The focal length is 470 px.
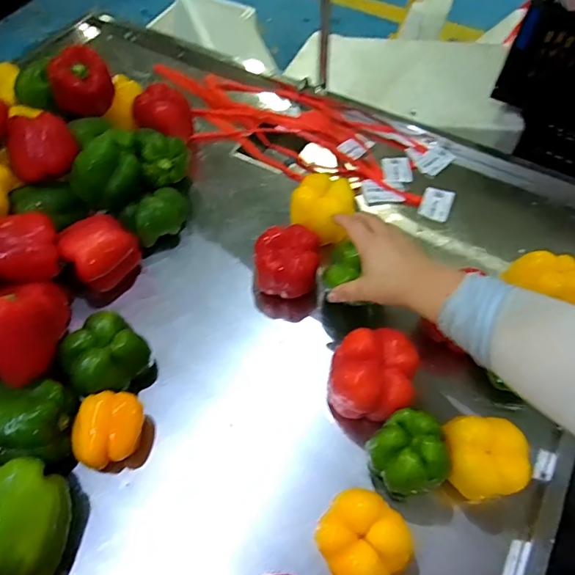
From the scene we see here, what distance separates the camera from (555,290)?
0.550 meters

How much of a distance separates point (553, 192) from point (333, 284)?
0.421m

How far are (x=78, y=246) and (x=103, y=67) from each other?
0.290 metres

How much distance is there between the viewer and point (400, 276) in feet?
1.596

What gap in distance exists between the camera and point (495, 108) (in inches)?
46.18

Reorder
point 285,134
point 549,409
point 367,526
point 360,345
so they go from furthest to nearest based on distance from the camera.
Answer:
point 285,134 → point 360,345 → point 367,526 → point 549,409

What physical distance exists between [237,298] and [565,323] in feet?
1.362

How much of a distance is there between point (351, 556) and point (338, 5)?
8.479ft

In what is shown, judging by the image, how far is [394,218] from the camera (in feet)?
2.298

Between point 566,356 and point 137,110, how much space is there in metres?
0.694

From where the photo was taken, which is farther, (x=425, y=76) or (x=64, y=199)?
(x=425, y=76)

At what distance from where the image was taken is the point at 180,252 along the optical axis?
67.2 cm

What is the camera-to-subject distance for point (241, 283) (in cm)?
66.7

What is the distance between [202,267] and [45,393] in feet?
0.842

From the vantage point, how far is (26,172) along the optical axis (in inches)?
24.79

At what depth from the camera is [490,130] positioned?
45.03 inches

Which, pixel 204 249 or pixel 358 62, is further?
pixel 358 62

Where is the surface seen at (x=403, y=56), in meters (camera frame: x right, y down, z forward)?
(0.302, -0.602, 1.227)

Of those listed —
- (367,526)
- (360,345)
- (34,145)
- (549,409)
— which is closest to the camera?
(549,409)

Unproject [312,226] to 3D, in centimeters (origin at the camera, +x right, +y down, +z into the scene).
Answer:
(3.5, -8.3, 64.6)

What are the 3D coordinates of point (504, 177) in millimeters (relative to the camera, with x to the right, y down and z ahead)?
(352, -179, 762)

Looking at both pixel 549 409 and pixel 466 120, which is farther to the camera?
pixel 466 120

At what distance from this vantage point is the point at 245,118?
812mm
